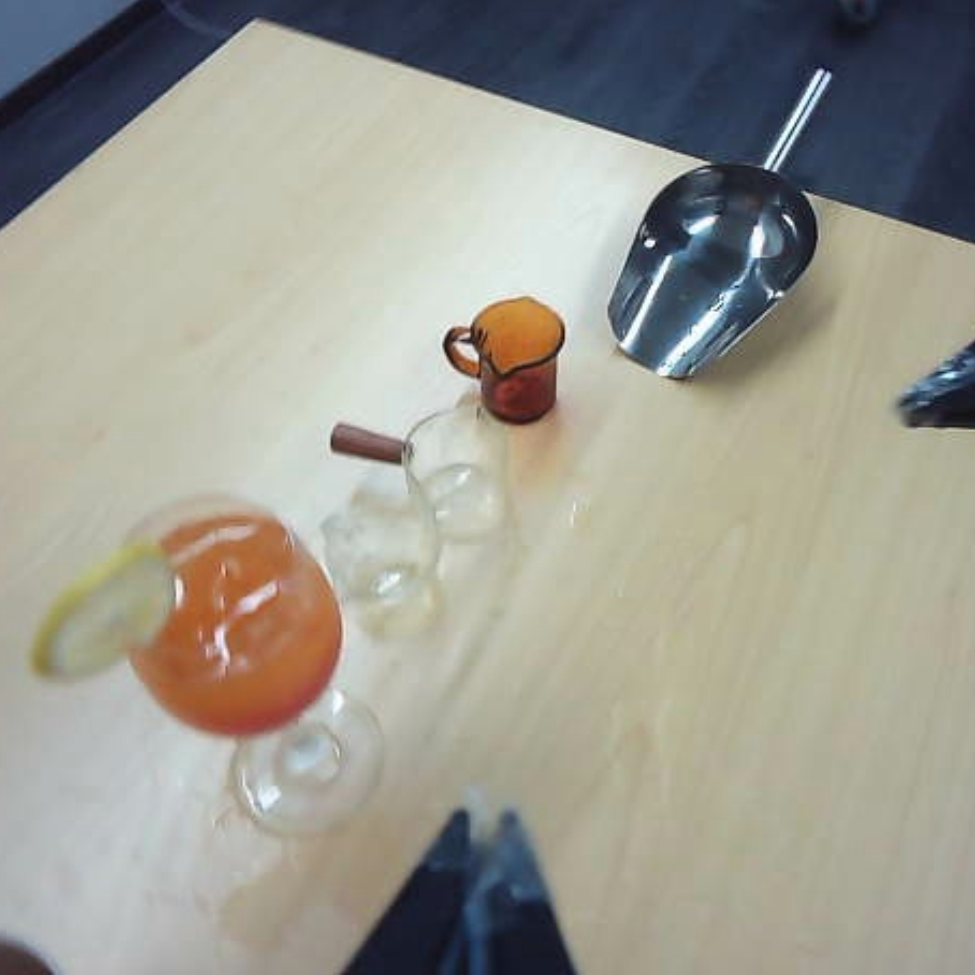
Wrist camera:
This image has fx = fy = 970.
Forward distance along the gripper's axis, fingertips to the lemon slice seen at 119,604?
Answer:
About 19.8 cm
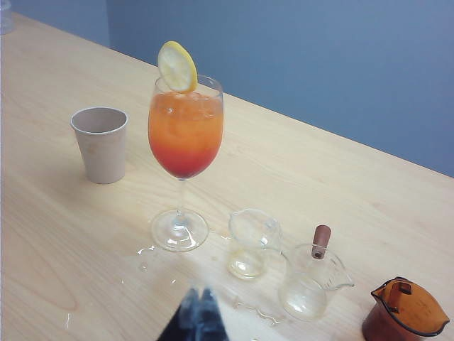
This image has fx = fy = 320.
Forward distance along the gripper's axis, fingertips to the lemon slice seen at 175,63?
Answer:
About 26.7 cm
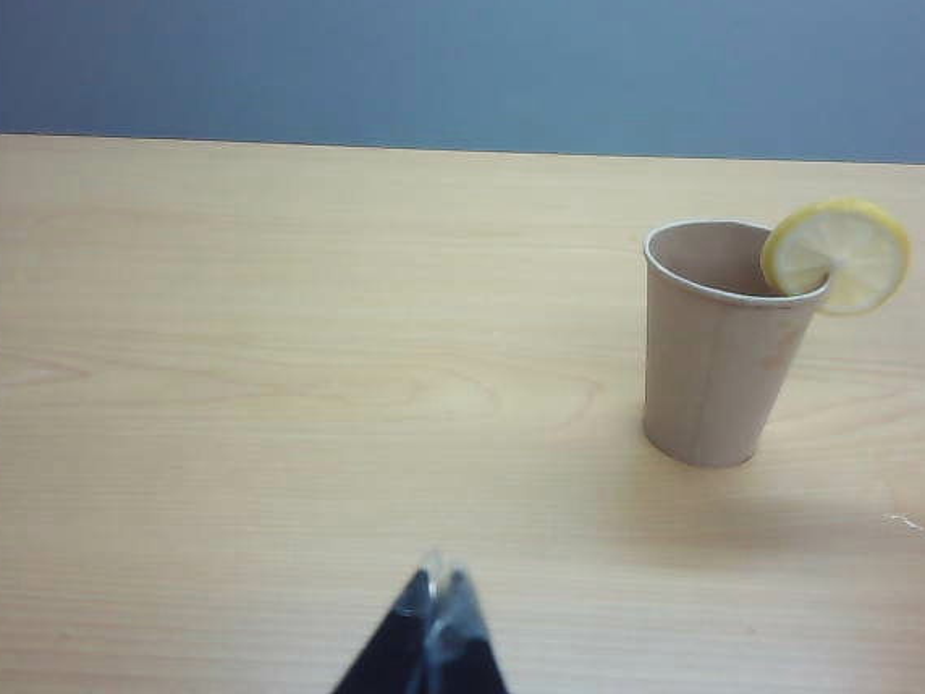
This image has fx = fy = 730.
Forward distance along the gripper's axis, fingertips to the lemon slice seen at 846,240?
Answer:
About 20.2 cm
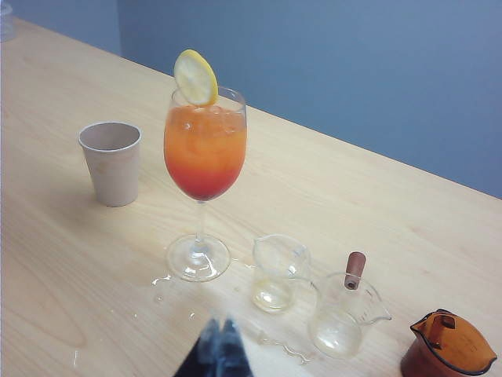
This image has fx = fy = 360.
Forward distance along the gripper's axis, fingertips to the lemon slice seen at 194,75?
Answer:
About 26.7 cm
